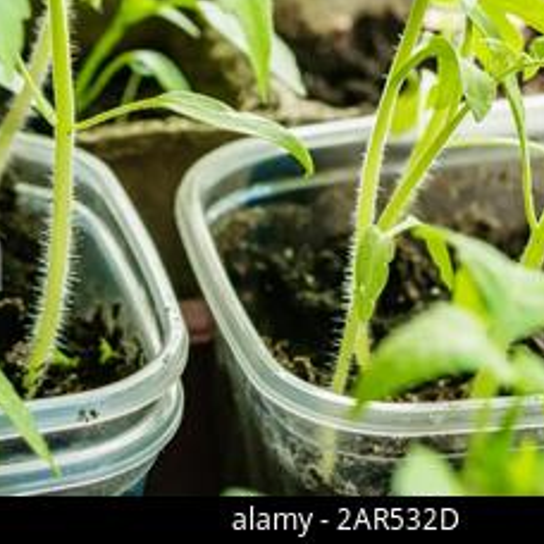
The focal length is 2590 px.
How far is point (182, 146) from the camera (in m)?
0.65
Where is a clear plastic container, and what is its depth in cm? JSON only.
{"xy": [387, 428], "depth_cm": 51.3}
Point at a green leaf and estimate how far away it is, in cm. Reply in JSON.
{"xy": [213, 120], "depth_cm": 49.3}
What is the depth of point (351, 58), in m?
0.71
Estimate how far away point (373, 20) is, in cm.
73.1
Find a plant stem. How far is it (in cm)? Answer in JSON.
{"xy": [390, 96], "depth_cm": 50.0}
